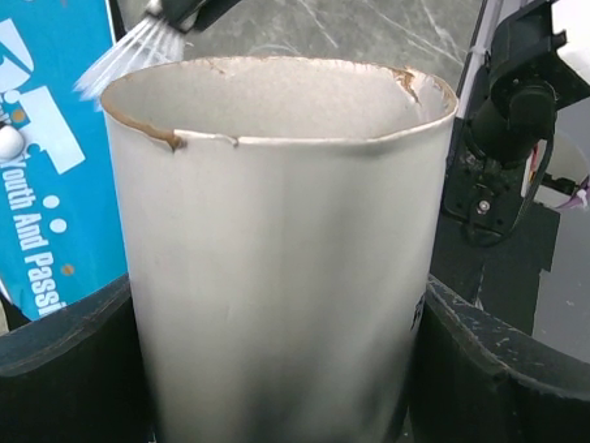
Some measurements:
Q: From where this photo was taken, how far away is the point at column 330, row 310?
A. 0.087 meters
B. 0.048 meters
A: A
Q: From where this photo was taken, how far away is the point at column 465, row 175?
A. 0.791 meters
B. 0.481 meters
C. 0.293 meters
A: B
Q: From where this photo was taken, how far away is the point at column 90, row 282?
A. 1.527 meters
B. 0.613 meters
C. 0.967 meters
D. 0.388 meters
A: D
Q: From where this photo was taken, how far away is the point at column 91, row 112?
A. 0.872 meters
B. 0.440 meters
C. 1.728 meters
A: B
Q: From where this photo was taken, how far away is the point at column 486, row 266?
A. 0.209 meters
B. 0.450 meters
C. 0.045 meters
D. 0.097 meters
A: B
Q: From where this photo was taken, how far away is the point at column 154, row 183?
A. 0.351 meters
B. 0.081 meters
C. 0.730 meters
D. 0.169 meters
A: B
